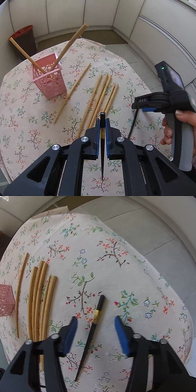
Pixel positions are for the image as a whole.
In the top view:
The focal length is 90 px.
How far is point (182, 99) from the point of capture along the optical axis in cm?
9.5

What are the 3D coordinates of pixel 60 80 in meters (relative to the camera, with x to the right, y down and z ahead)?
(-0.091, -0.044, 0.213)

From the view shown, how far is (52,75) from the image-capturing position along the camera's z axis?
18.5cm

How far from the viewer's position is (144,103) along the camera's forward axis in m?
0.164

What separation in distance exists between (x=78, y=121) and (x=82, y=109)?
0.034 metres

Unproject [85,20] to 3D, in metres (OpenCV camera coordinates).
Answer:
(-0.157, -0.900, 0.803)

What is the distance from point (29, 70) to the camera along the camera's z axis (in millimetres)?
290

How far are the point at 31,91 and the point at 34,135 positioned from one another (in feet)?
0.487

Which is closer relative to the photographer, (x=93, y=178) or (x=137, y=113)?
(x=93, y=178)

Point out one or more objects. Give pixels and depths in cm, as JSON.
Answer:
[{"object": "pink holder", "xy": [49, 81], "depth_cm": 19.4}]

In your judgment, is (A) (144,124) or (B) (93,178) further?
(A) (144,124)

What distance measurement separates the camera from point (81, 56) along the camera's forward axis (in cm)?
34.7

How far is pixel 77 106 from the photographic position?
0.258 m

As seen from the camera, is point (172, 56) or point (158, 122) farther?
point (172, 56)

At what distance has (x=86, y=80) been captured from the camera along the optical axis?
0.979 ft

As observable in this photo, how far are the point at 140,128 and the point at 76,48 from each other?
1.288ft

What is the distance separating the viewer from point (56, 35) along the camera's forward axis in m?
0.846

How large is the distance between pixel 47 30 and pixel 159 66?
3.682 feet
